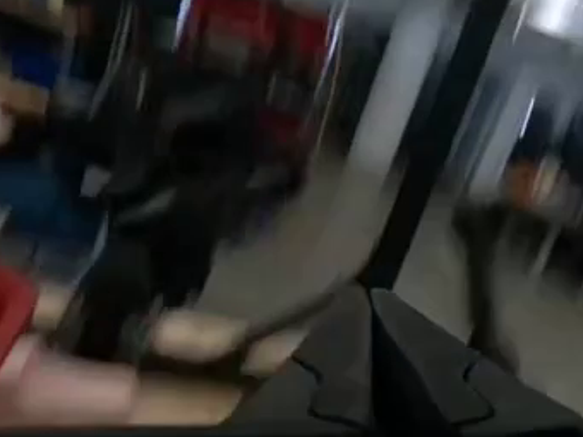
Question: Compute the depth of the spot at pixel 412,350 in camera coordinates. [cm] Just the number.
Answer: 7.7

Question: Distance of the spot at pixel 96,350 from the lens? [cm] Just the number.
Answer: 79.9

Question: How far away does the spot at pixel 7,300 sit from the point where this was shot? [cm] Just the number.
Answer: 56.3

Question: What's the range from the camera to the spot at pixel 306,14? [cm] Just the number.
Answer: 505.7

